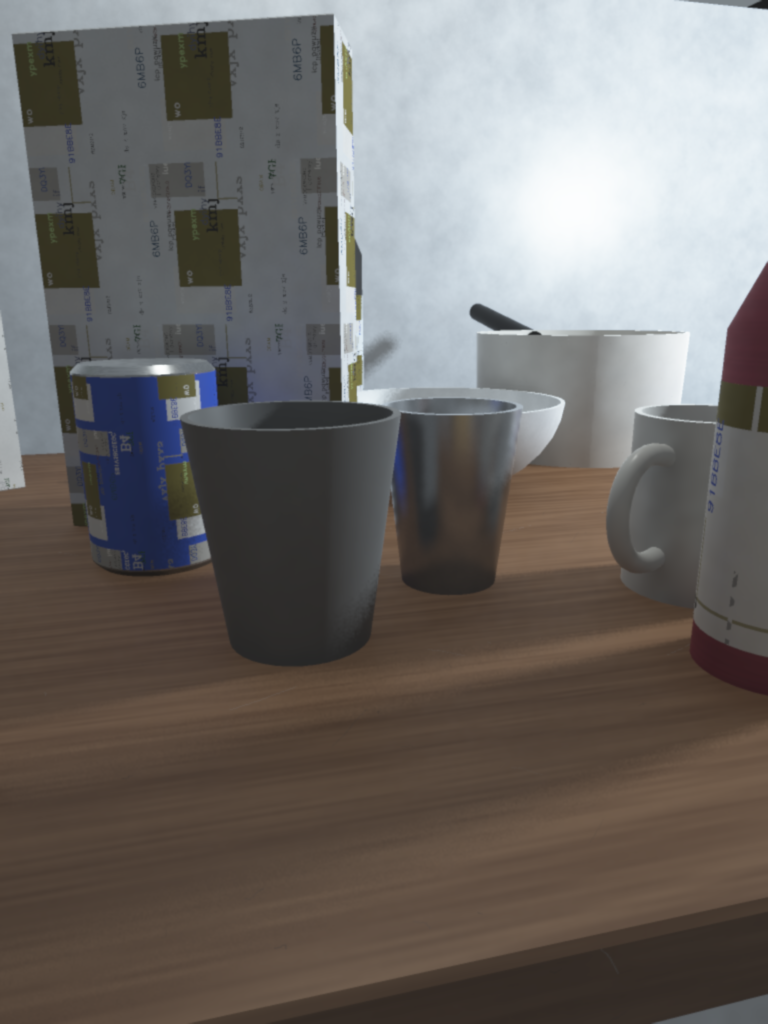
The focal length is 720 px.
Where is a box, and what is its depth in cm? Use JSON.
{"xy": [195, 203], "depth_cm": 41.0}
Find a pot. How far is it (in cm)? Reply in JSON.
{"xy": [583, 381], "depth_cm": 62.2}
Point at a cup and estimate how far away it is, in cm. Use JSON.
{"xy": [294, 521], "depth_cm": 26.0}
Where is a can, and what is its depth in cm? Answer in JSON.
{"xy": [141, 462], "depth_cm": 36.4}
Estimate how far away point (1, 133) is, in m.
0.863
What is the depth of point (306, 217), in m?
0.404
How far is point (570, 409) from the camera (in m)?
0.631
